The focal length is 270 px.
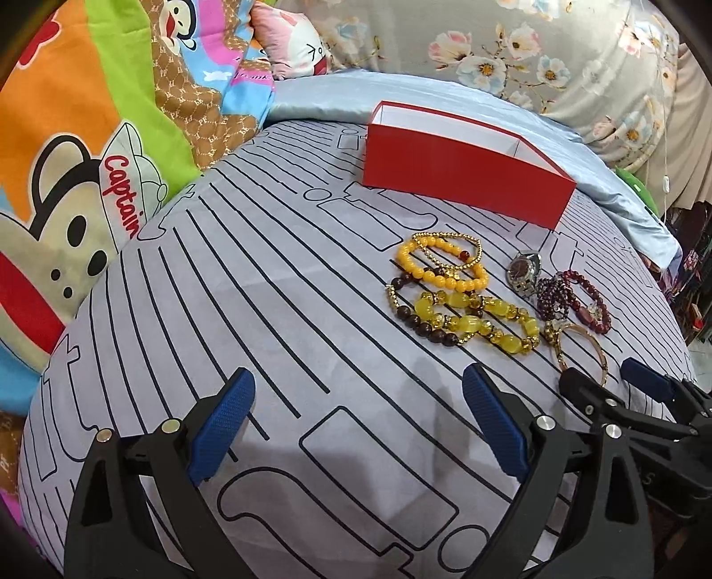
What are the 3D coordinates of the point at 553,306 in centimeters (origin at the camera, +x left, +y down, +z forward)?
(-14.5, 1.2, 16.4)

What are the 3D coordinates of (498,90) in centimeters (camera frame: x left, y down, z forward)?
(-63.5, -88.9, 86.1)

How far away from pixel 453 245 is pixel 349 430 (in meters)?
0.15

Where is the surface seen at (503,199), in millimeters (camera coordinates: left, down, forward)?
(-151, -91, 240)

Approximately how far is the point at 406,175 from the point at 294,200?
0.11 metres

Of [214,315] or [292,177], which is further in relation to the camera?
[292,177]

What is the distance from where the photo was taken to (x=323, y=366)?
0.438 feet

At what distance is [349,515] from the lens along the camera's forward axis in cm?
8.5

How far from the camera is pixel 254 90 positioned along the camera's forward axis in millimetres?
405

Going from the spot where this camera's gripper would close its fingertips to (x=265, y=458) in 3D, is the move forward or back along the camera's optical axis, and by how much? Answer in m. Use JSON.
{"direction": "back", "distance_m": 0.031}

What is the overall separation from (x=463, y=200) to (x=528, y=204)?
0.242 feet

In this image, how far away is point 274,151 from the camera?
1.019ft

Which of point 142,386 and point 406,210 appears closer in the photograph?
point 142,386

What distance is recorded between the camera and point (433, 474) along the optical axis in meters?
0.10

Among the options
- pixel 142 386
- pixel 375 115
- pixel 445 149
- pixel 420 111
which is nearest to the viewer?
pixel 142 386

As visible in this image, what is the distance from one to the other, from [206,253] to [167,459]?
159 mm

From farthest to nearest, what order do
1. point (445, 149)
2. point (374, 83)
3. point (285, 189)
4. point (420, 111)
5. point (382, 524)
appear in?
point (374, 83), point (420, 111), point (285, 189), point (445, 149), point (382, 524)

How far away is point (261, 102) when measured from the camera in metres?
0.39

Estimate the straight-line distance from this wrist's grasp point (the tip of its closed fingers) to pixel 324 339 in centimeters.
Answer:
2.3

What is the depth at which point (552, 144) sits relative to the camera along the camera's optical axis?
0.56 metres

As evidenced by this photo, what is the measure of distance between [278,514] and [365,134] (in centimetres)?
46.1

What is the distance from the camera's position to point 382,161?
237mm

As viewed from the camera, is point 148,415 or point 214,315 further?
point 214,315

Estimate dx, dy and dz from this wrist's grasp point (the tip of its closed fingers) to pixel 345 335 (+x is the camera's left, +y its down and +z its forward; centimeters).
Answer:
(0.6, -1.0, 1.6)

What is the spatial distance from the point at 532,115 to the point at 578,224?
3.199 feet

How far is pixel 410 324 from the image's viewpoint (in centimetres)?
15.3

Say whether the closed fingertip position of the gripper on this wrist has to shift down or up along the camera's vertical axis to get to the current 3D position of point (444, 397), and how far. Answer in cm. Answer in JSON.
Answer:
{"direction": "down", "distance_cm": 2.0}
